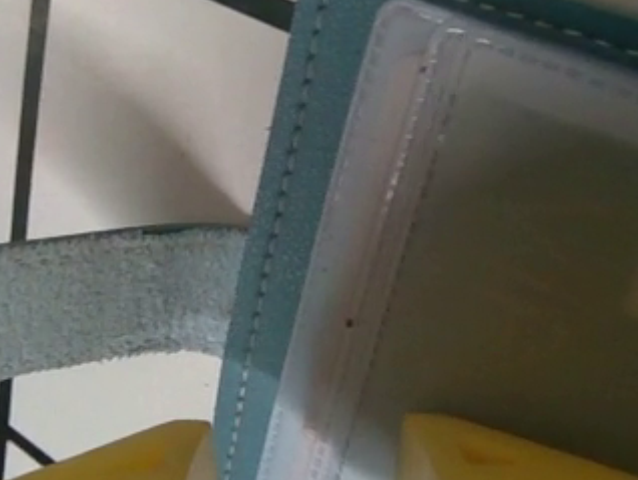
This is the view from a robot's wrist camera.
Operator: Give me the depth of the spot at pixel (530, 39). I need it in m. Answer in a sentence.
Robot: It's roughly 0.072 meters from the lens.
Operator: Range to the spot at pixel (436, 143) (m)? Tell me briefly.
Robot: Close to 0.080 meters.
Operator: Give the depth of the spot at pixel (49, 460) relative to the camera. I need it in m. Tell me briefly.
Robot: Maybe 0.154 meters.
